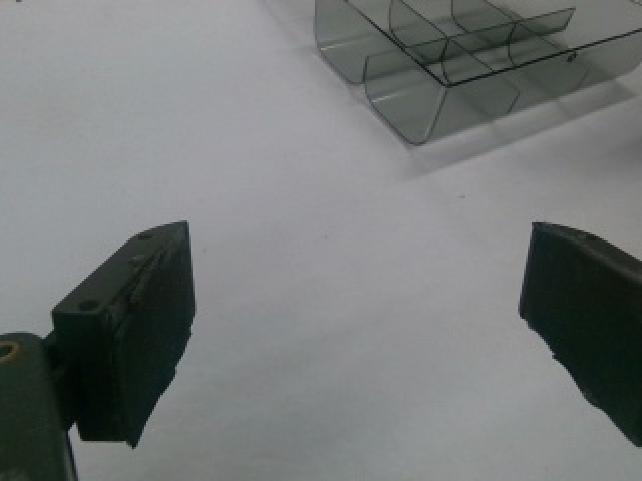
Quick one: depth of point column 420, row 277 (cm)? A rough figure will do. 19 centimeters
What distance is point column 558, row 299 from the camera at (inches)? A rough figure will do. 4 inches
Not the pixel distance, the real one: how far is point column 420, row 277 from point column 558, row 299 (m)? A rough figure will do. 0.10 meters
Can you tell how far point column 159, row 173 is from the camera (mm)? 214 millimeters
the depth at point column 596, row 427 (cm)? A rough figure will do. 16 centimeters
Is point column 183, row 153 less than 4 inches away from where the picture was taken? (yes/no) no
